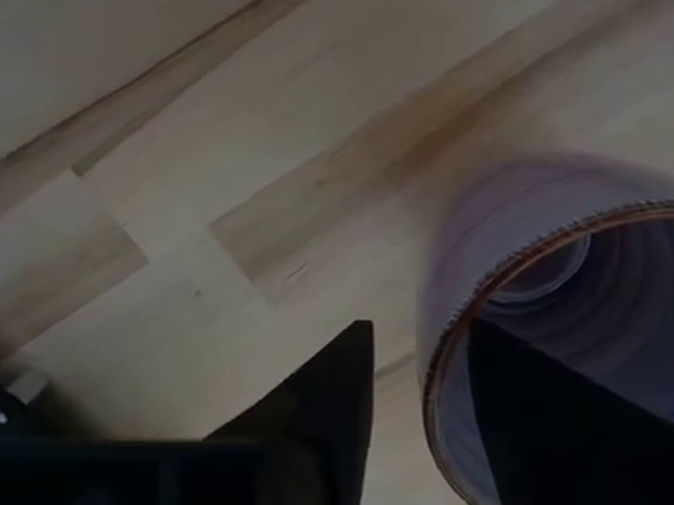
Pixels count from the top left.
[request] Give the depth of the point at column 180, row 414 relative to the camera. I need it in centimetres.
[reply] 24.1 cm.
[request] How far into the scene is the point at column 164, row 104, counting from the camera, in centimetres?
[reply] 18.5 cm.
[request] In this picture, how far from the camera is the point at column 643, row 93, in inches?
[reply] 6.5 in.
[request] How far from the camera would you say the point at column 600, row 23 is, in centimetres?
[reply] 15.9 cm.
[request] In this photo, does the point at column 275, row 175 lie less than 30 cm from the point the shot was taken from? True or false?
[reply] True.
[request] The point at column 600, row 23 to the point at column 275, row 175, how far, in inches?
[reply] 4.9 in.
